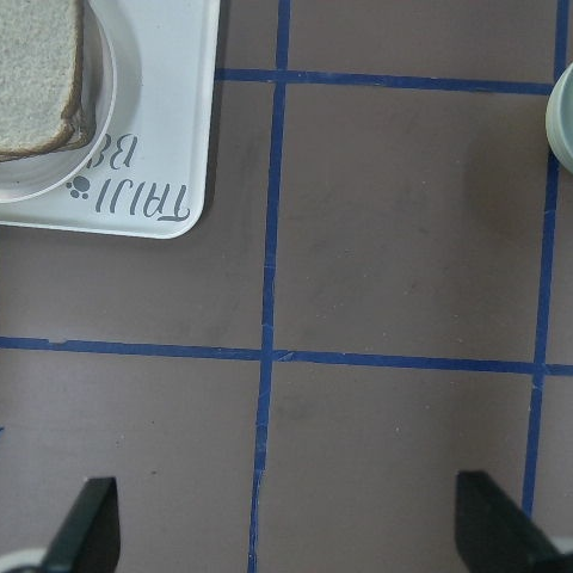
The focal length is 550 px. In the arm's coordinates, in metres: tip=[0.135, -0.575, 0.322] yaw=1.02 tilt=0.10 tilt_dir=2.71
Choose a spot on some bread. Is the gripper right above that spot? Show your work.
Bread: at (10, 53)
Spot straight below the gripper: (262, 355)
Offset right in the picture ≈ -0.190 m
Offset up in the picture ≈ 0.241 m
Picture right, in the arm's axes = (cos(yaw), sin(yaw)) = (cos(1.02), sin(1.02)) = (0.523, 0.852)
Picture up, in the arm's axes = (-sin(yaw), cos(yaw)) = (-0.852, 0.523)
Move = offset right × picture right + offset up × picture up = -0.190 × (0.523, 0.852) + 0.241 × (-0.852, 0.523) = (-0.305, -0.036) m
Target = tip + move = (0.135, -0.575) + (-0.305, -0.036) = (-0.170, -0.611) m
Distance to move = √((-0.305)² + (-0.036)²) = 0.307 m
Lined up (within 0.02 m)? 0.307 ≥ 0.02, so no
